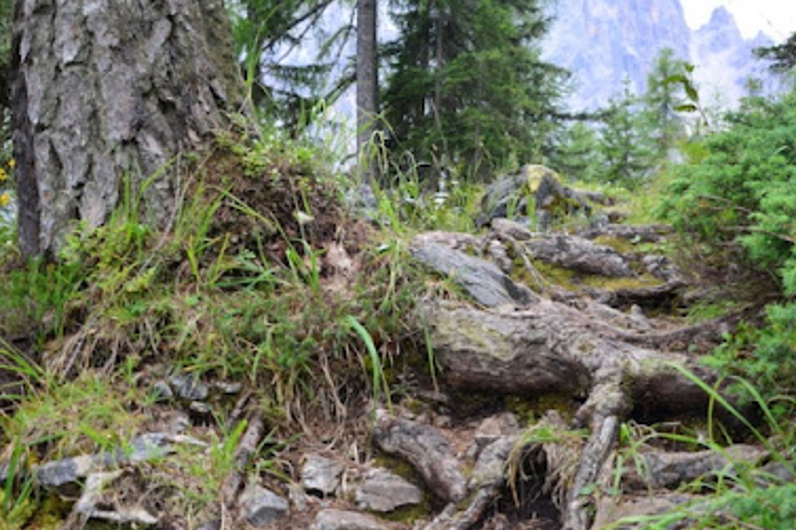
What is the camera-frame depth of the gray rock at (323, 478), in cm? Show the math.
Edges: (299, 473), (342, 473)
Physical size across the line of sight ≈ 15.6 cm
Apparent size = 342 − 299 = 43 px
Focal length ≈ 920 px
Depth = focal length × physical size ÷ apparent size = 920 × 15.6 ÷ 43 = 333.8 cm
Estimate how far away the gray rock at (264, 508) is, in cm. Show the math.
Edges: (239, 505), (289, 505)
Physical size across the line of sight ≈ 17.3 cm
Apparent size = 289 − 239 = 50 px
Depth = focal length × physical size ÷ apparent size = 920 × 17.3 ÷ 50 = 318.3 cm
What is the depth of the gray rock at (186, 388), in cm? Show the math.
Edges: (169, 385), (209, 385)
Physical size across the line of sight ≈ 15.3 cm
Apparent size = 209 − 169 = 40 px
Depth = focal length × physical size ÷ apparent size = 920 × 15.3 ÷ 40 = 351.9 cm
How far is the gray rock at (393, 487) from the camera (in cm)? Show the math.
Edges: (355, 491), (422, 491)
Physical size across the line of sight ≈ 24.5 cm
Apparent size = 422 − 355 = 67 px
Depth = focal length × physical size ÷ apparent size = 920 × 24.5 ÷ 67 = 336.4 cm
